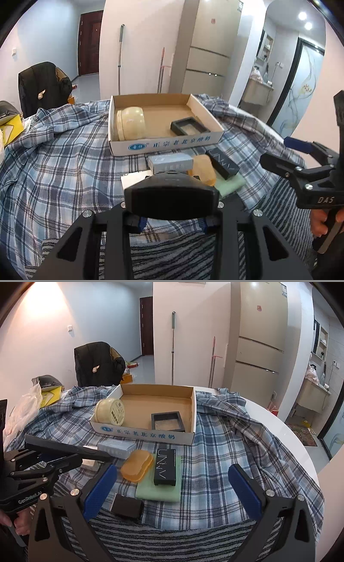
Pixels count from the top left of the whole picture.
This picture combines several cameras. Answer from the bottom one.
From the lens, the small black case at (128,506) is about 0.15 meters away.
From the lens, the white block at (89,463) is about 0.21 meters away.
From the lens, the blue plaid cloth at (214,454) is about 0.26 meters away.
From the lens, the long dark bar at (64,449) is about 0.14 meters away.
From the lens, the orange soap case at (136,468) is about 0.20 meters away.
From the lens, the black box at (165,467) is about 0.20 meters away.
